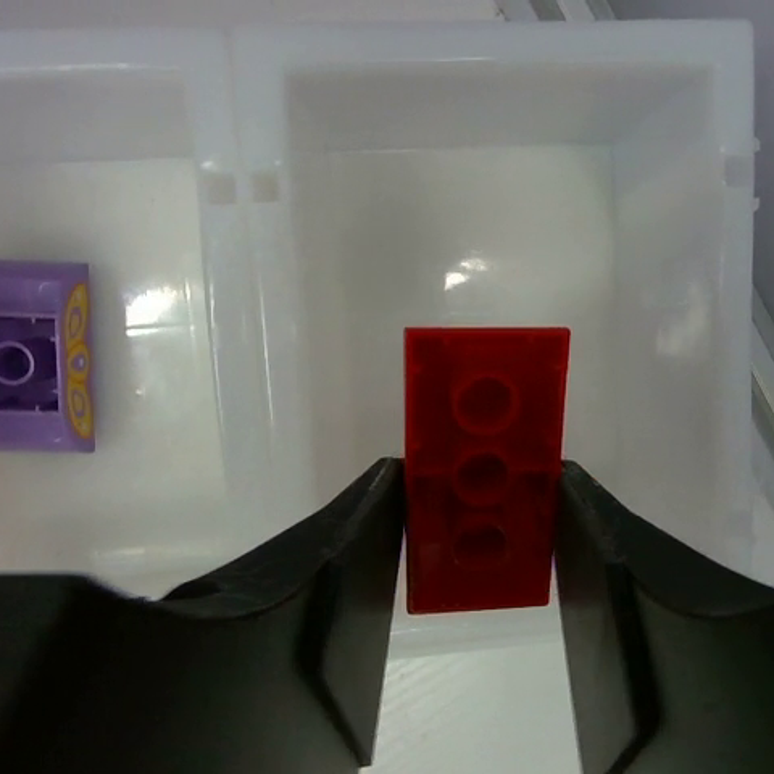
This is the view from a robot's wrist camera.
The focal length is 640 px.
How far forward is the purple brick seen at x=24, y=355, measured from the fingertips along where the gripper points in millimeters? 51
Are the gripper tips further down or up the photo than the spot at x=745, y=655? up
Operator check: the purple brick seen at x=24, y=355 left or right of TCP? left
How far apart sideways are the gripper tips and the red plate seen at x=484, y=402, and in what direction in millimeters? right 2
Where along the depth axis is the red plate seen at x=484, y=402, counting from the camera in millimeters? 124
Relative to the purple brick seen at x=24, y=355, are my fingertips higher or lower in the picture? lower
